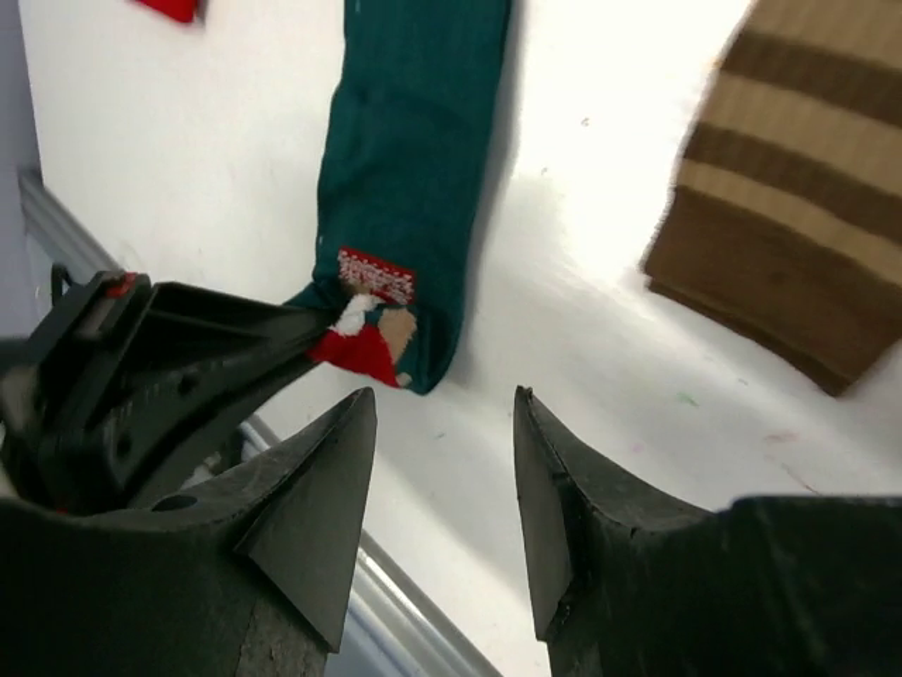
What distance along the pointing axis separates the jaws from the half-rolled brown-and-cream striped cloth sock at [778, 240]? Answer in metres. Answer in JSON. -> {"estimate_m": 0.039}
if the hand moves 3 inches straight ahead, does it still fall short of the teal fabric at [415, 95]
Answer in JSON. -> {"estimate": true}
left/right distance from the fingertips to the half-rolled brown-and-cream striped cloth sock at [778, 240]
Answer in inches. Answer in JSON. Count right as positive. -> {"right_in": 3.7}
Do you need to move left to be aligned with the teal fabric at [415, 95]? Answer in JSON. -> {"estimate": true}
